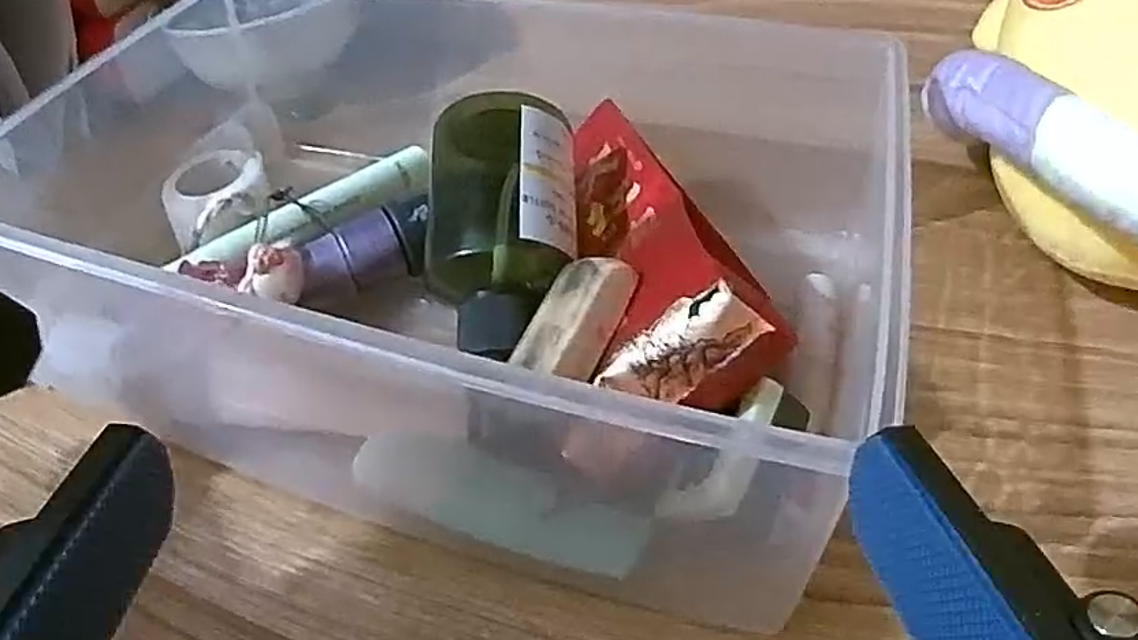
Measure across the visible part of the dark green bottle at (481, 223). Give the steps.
Real size ≈ 3.8 cm
Endpoints: (428, 221), (574, 229)
Size in the image = √((574 − 428)² + (229 − 221)²) = 146 px
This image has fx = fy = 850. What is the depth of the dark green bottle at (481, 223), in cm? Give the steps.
Distance = focal length × real size ÷ size in the image = 850 × 3.8 ÷ 146 = 22.1 cm
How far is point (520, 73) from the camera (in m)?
0.290
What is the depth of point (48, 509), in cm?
8.4
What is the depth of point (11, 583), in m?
0.071
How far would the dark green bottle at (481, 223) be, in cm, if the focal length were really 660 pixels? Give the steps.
Distance = focal length × real size ÷ size in the image = 660 × 3.8 ÷ 146 = 17.2 cm
